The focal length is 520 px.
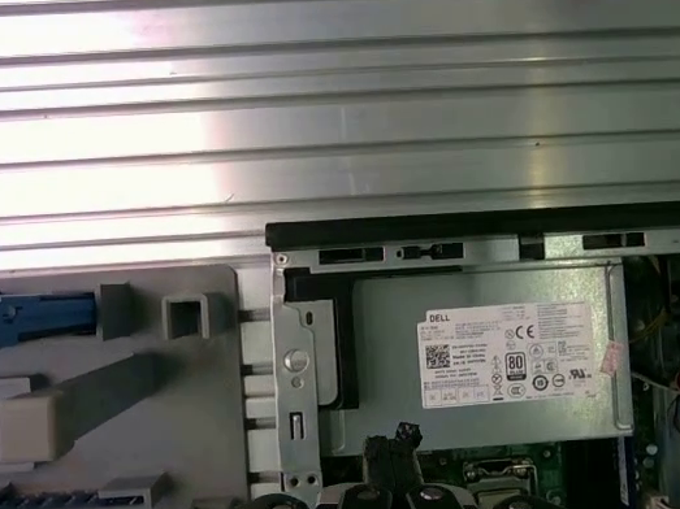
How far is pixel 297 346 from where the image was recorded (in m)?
0.210

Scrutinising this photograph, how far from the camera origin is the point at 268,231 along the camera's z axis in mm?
211

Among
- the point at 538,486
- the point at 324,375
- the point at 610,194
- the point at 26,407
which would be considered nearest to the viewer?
the point at 324,375

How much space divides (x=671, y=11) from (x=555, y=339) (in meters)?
0.319

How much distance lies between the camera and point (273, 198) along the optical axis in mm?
384

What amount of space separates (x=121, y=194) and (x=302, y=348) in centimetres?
24.3

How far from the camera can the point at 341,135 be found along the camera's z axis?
1.261 ft

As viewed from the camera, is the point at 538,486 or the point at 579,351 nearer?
the point at 579,351

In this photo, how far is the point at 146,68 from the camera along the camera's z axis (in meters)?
0.388

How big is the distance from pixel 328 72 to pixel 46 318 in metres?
0.251

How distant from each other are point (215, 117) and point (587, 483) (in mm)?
376

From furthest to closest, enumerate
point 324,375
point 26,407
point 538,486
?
point 538,486, point 26,407, point 324,375

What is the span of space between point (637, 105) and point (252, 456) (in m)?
0.390

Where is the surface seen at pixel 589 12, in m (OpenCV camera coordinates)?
(0.190, -0.185, 0.385)

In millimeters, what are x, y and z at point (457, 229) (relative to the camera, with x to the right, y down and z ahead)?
(48, -10, 212)

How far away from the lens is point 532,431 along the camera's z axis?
0.723 feet

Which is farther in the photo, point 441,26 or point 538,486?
point 441,26

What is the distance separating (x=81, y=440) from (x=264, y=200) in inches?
8.54

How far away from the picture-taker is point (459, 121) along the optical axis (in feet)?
1.259

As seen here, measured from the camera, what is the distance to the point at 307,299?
212 mm

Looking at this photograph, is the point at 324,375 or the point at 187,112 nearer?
the point at 324,375

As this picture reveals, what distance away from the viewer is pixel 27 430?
235 mm

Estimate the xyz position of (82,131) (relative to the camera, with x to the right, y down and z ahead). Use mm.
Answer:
(-191, -91, 388)
